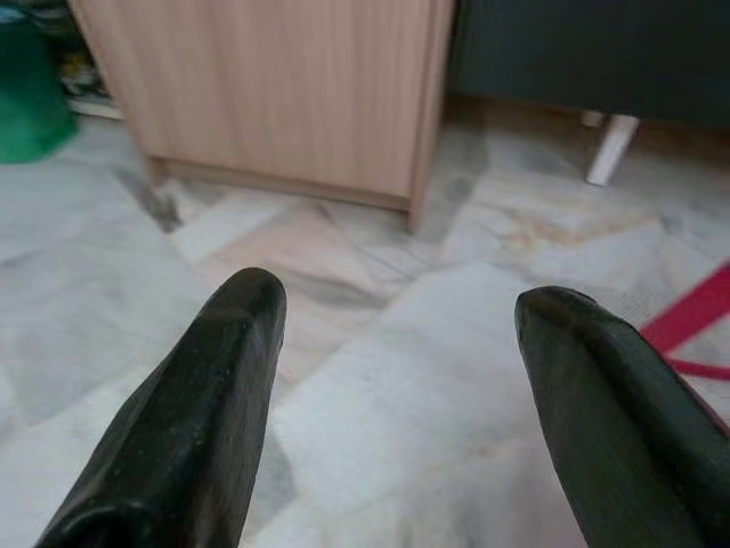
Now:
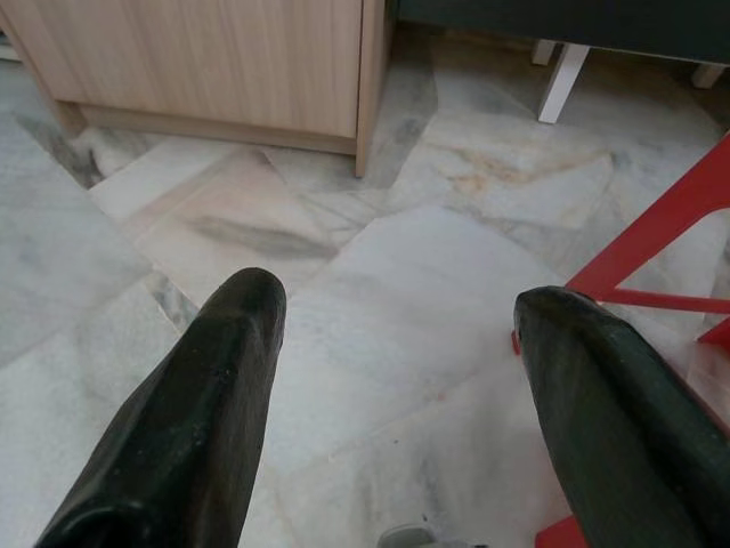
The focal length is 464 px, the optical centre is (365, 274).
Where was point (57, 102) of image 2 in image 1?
[148, 156]
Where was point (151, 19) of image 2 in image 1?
[236, 92]
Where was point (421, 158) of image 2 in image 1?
[471, 215]
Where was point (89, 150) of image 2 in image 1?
[170, 198]
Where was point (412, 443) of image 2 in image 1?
[453, 496]
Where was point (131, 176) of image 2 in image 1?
[205, 223]
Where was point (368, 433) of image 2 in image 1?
[412, 482]
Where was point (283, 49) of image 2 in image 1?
[350, 119]
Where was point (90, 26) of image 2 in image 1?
[185, 97]
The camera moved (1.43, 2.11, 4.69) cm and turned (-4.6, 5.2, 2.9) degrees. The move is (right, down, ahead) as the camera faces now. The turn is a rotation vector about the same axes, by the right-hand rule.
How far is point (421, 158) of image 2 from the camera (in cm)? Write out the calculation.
Same point in image 1: (471, 215)
Lens distortion: small
Corrected for the turn = (471, 215) rotated by (4.6, -5.2, -2.9) degrees = (425, 174)
Shift in y = 174 − 158 = 16 px
Pixels from centre = 174 − 274 = -100 px
Depth = (focal length × move down − pixels from centre × move ahead) / shift = (464 × 2.11 − (-100) × 4.69) / 16 = (979.04 − (-469)) / 16 = 1448.04 / 16 = 90.5 cm
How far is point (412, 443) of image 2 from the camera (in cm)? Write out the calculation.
Same point in image 1: (453, 496)
Lens distortion: small
Corrected for the turn = (453, 496) rotated by (4.6, -5.2, -2.9) degrees = (417, 446)
Shift in x = 417 − 412 = 5 px, too small to triangulate
Estimated depth ≈ 58.3 cm
